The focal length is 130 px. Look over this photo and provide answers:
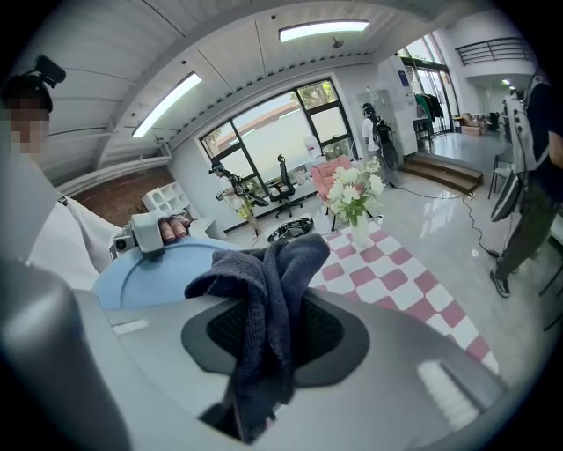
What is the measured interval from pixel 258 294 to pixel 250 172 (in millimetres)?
3580

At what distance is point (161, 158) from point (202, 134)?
116.0 cm

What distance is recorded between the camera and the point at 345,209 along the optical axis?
0.393 meters

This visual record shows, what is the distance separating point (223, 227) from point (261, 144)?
251.2 centimetres

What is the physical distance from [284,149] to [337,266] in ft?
10.433

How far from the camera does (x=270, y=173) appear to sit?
3.318 meters

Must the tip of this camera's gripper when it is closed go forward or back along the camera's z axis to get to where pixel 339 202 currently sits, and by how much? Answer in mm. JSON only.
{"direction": "forward", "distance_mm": 307}

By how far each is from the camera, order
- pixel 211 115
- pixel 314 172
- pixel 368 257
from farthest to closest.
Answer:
pixel 211 115 → pixel 314 172 → pixel 368 257

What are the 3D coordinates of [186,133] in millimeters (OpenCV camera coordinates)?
(-2245, -2149, 2533)

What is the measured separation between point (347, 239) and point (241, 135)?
339.2 centimetres

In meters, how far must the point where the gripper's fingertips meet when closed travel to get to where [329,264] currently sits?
0.501

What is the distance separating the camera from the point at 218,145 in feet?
9.823

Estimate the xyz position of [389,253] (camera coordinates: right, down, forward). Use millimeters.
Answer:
(436, 125, 425)

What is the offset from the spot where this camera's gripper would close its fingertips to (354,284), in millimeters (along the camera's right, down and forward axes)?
(277, 170, 303)

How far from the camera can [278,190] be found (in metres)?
2.800

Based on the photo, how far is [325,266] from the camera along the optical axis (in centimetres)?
53.5

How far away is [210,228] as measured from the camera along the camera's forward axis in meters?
3.409

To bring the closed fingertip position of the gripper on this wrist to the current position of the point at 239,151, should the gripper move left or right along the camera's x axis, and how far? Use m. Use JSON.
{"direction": "left", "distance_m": 0.953}

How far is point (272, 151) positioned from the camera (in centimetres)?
306.5

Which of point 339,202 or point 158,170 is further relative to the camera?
point 158,170

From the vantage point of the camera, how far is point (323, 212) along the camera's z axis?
2445mm

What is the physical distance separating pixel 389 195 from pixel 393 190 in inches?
6.62

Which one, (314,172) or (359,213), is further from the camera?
(314,172)

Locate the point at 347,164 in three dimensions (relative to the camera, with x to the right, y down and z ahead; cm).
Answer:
(107.6, -87.4, 182.0)

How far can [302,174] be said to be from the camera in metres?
3.250

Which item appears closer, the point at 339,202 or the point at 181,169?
the point at 339,202

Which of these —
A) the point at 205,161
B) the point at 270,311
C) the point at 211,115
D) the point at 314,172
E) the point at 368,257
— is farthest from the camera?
the point at 205,161
